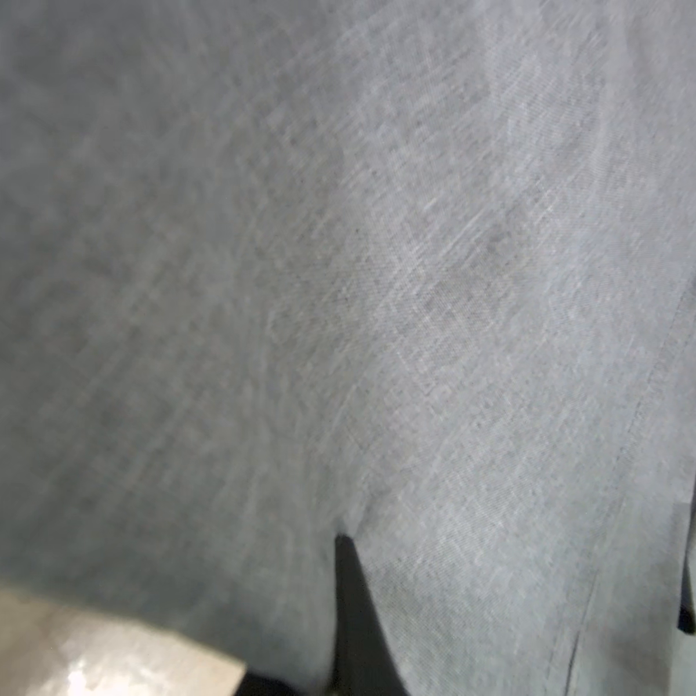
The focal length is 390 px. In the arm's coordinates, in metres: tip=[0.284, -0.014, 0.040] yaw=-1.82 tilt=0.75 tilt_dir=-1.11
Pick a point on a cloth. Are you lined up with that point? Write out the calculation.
Cloth: pixel (393, 310)
Going straight down, the gripper lands at: (333, 560)
Offset right in the image: about 0.015 m
Offset up in the image: about 0.058 m
Image right, in the arm's axes = (cos(yaw), sin(yaw)) = (cos(-1.82), sin(-1.82)) = (-0.247, -0.969)
Image up, in the arm's axes = (-sin(yaw), cos(yaw)) = (0.969, -0.247)
Move = offset right * image right + offset up * image up = 0.015 * (-0.247, -0.969) + 0.058 * (0.969, -0.247) = (0.052, -0.029) m
Target = tip + move = (0.284, -0.014) + (0.052, -0.029) = (0.336, -0.043) m
Distance to move = sqrt(0.052^2 + (-0.029)^2) = 0.060 m
Lined up (within 0.02 m)? 0.060 >= 0.02, so no
